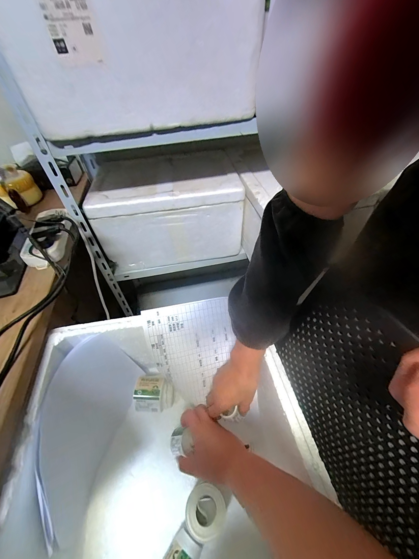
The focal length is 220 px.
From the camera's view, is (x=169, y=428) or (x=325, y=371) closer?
(x=325, y=371)

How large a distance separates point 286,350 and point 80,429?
0.423 meters

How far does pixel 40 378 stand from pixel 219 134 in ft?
1.909

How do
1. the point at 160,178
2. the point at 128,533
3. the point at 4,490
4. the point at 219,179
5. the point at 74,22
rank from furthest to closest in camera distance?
the point at 160,178 > the point at 219,179 > the point at 128,533 > the point at 74,22 > the point at 4,490

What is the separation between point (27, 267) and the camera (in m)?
0.472

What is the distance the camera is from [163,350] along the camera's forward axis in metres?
0.435

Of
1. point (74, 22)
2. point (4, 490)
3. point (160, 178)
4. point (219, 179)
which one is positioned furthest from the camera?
point (160, 178)

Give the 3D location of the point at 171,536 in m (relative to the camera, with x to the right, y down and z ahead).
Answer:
(-0.067, 0.447, 0.390)

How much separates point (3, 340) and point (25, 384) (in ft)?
0.269

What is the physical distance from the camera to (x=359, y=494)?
302mm

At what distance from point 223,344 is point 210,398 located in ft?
0.348

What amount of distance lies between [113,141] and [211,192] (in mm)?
256

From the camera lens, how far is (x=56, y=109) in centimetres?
39.8

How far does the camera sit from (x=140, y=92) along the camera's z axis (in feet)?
1.352

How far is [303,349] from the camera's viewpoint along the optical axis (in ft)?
1.153

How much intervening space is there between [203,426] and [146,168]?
75.2cm

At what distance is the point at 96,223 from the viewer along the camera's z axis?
0.612 metres

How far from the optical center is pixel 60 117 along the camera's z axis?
1.340 ft

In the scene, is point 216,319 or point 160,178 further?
point 160,178

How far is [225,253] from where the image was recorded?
0.766 metres

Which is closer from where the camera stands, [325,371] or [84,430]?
[325,371]

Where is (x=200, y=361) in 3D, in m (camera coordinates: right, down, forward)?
(-0.019, 0.166, 0.455)

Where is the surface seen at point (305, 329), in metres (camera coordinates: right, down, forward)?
(0.147, 0.077, 0.343)
